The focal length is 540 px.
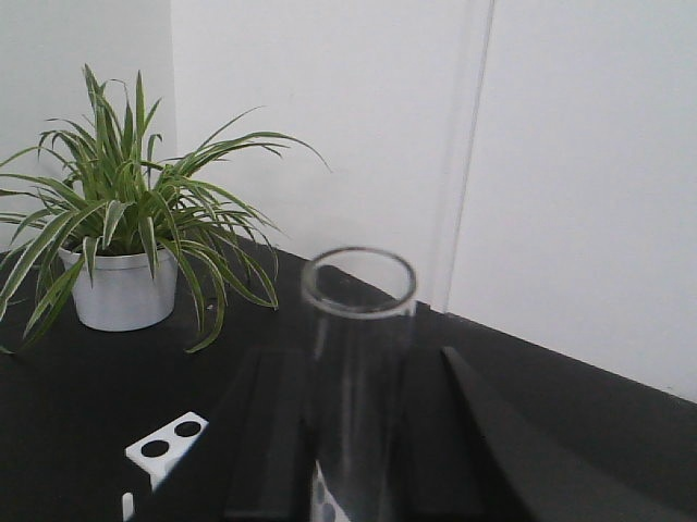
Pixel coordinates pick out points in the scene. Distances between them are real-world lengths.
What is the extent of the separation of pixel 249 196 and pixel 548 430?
2.481 ft

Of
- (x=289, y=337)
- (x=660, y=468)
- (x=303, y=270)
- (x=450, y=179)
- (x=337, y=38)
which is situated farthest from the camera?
(x=303, y=270)

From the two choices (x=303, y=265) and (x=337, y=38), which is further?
(x=303, y=265)

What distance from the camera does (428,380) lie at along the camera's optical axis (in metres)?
0.10

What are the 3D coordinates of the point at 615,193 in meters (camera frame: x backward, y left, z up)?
(-0.737, -0.364, 0.070)

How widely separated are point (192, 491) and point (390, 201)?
0.90 m

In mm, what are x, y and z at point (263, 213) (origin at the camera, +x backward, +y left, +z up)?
(-1149, 181, 65)

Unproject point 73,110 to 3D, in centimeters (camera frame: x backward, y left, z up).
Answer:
(-106.2, 53.7, 26.3)

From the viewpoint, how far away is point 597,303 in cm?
78.6

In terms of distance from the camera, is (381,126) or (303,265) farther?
(303,265)

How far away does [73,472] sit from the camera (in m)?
0.55

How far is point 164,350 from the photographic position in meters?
0.76

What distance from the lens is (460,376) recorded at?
97mm

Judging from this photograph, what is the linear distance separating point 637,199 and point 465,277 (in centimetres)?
28.6

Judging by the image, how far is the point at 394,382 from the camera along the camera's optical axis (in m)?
0.10

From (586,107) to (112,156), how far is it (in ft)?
2.19

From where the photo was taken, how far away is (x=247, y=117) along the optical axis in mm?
1115

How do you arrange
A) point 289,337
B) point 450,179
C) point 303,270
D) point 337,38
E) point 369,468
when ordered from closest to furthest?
point 369,468
point 289,337
point 450,179
point 337,38
point 303,270

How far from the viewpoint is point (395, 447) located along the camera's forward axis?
0.09m

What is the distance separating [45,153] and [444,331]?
81.8 cm

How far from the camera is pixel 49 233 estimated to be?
2.125 ft

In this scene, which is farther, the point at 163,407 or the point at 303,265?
the point at 303,265

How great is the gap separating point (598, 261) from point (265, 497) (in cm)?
79.1
